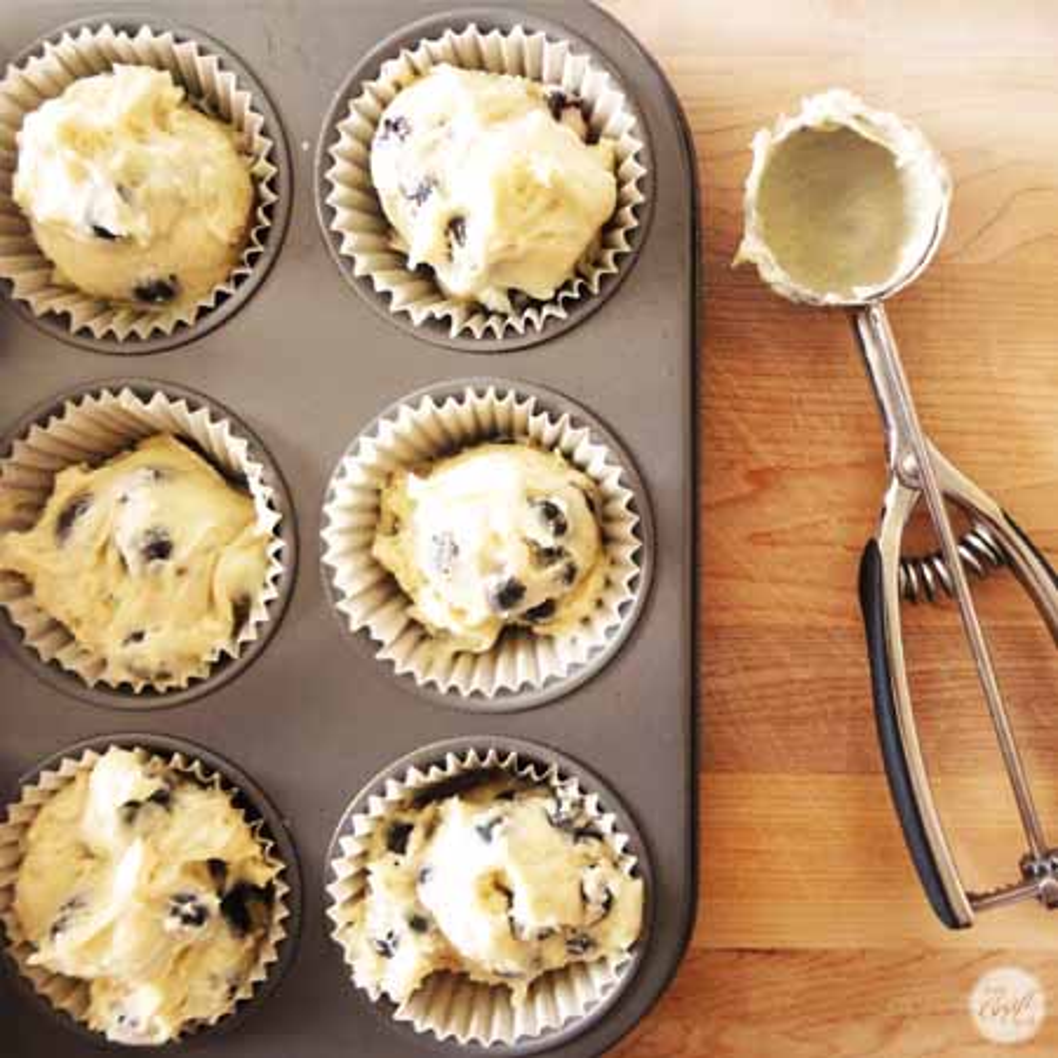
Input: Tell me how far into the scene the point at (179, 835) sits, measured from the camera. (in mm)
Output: I'd say 439 millimeters.
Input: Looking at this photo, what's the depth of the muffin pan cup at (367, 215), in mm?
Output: Maybe 456 millimeters.
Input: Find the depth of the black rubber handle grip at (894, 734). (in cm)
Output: The black rubber handle grip at (894, 734) sits about 44.4 centimeters away.
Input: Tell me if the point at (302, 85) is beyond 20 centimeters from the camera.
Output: Yep.
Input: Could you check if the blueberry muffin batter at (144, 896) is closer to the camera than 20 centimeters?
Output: Nope.
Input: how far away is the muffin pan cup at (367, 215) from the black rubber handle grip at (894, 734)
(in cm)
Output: That's roughly 16.1 centimeters.
